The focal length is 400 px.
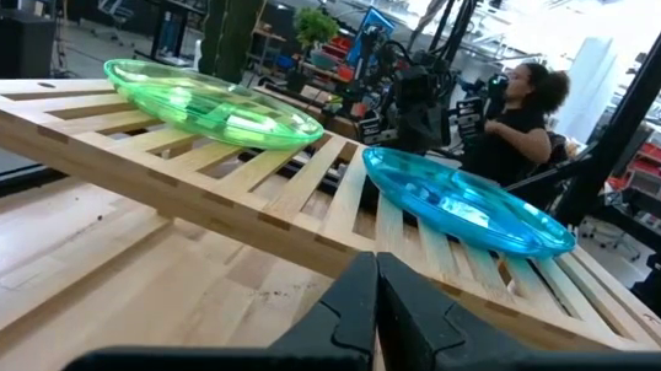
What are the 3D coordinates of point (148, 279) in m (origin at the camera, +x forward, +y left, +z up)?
(0.375, 0.171, -0.089)

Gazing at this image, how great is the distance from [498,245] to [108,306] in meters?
0.31

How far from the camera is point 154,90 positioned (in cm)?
26.3

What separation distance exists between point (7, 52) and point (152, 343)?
11.960ft

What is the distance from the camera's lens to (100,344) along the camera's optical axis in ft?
0.96

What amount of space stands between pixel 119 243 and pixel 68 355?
0.15 m

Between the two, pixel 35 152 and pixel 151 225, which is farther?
pixel 151 225

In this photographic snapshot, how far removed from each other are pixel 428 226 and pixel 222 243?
309 millimetres

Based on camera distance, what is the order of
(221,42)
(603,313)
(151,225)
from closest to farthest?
(603,313) → (151,225) → (221,42)

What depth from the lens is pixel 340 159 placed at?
34.6 cm

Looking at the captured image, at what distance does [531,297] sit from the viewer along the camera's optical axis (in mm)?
195

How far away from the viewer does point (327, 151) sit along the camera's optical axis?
334 millimetres

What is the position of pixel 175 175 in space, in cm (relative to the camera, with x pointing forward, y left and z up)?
(18.4, 7.1, 0.5)

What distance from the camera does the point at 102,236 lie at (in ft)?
1.35

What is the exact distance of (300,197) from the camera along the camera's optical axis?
21.4cm

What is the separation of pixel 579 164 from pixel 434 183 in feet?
1.85

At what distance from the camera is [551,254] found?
0.24 metres

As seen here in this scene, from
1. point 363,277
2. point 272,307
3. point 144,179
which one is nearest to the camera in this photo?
point 363,277

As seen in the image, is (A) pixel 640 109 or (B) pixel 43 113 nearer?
(B) pixel 43 113

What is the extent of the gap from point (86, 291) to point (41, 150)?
7.63 inches

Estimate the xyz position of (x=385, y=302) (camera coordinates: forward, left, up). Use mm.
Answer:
(84, -12, -25)

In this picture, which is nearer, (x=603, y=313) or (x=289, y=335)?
(x=289, y=335)

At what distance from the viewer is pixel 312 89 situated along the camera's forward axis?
2.27m
